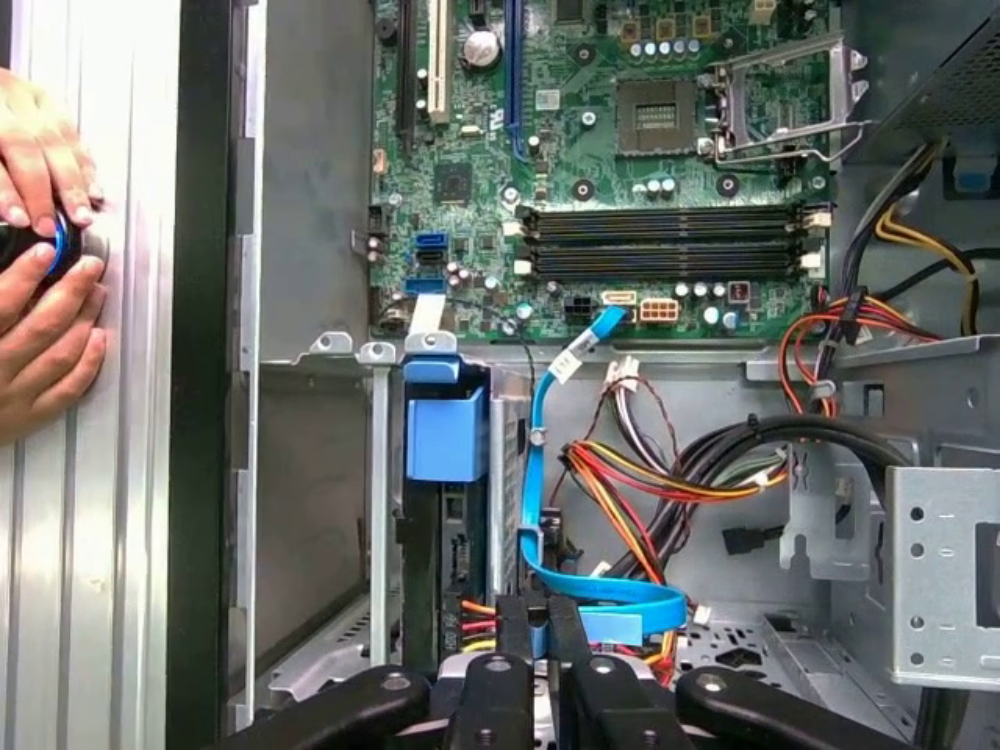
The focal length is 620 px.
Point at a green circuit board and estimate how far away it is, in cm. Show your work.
Location: (460, 183)
Edges: (374, 170), (828, 170)
Span in pixels = 828 - 374 = 454 px
Physical span ~ 24.2 cm
Distance = focal length * physical span / span in pixels = 620 * 24.2 / 454 = 33.0 cm
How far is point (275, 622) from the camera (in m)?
0.24
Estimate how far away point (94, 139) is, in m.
0.41
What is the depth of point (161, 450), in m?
0.39
